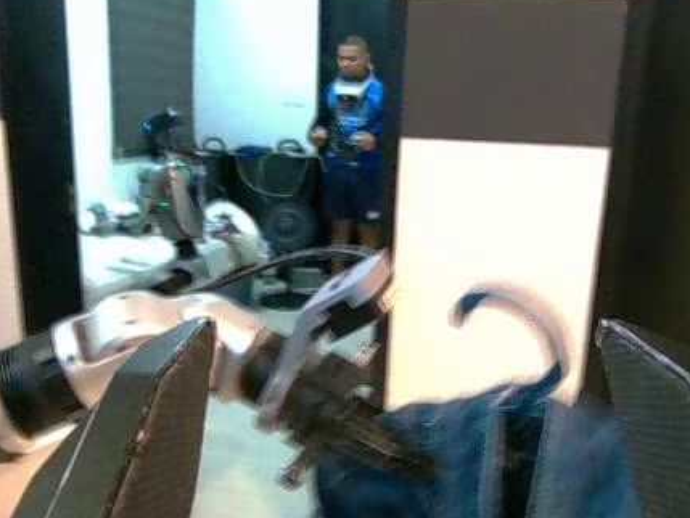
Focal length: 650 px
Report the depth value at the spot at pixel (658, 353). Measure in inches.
around 3.8 inches
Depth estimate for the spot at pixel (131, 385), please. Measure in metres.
around 0.086 metres
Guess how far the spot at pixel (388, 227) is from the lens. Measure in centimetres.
around 100.7 centimetres
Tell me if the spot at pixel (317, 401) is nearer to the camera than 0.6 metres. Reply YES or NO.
YES
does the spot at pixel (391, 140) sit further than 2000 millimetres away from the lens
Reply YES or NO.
NO
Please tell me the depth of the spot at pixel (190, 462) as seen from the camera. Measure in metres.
around 0.090 metres
